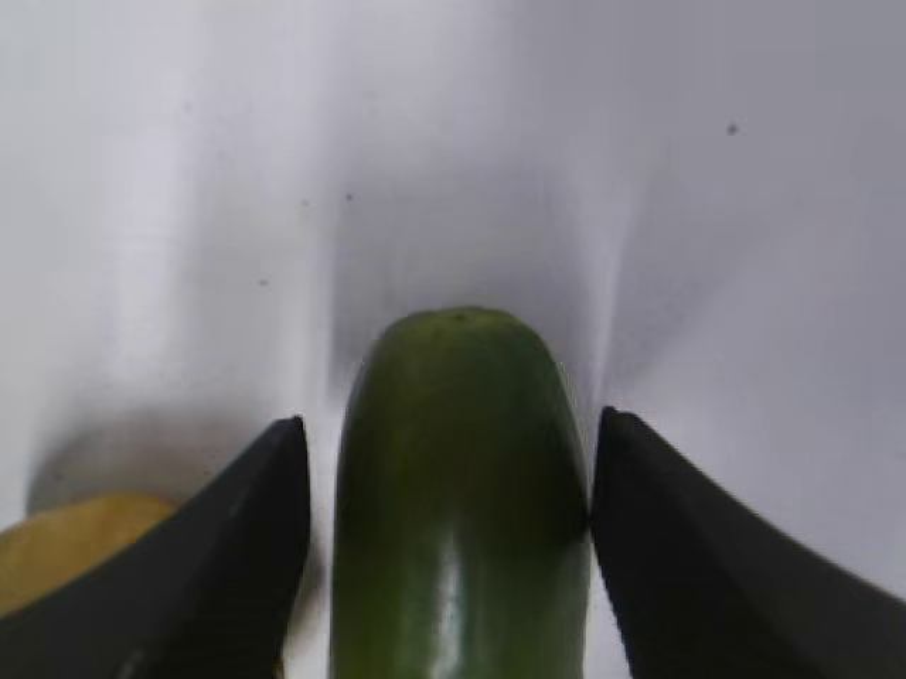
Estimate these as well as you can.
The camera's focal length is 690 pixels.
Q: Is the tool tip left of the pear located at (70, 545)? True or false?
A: false
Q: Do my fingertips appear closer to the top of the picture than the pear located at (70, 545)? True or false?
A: true
